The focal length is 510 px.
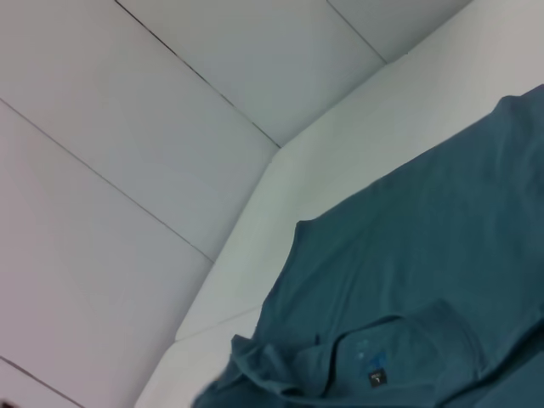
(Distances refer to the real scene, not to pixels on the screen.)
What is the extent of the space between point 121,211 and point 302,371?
2.165 ft

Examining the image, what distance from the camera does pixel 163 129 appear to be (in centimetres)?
120.7

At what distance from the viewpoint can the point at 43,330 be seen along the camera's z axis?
3.064 ft

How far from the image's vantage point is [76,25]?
1160 mm

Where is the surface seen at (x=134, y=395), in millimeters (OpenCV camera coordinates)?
(-269, 358, 986)

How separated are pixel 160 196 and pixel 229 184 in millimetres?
187

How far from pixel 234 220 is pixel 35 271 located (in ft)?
1.483

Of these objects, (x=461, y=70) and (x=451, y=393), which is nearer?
(x=451, y=393)

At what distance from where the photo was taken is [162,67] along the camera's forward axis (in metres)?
1.259

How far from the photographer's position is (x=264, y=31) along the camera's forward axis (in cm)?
114.9

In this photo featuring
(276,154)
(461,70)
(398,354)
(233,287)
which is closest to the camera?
(398,354)

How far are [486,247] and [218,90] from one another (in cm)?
98.8

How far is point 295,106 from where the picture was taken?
1.278 m

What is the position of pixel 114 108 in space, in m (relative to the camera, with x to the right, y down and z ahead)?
(-0.362, -0.220, 1.155)

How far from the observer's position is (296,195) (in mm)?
1015

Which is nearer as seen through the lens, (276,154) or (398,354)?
(398,354)

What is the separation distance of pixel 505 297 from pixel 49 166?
35.72 inches

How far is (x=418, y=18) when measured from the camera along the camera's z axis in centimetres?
101.9

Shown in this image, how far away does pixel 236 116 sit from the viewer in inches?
53.07

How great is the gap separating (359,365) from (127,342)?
2.142ft

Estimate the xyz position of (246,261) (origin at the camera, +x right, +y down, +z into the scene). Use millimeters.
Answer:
(-59, 105, 988)

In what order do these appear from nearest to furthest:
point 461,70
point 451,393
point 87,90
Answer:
point 451,393, point 461,70, point 87,90

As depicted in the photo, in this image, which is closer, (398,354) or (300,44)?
(398,354)
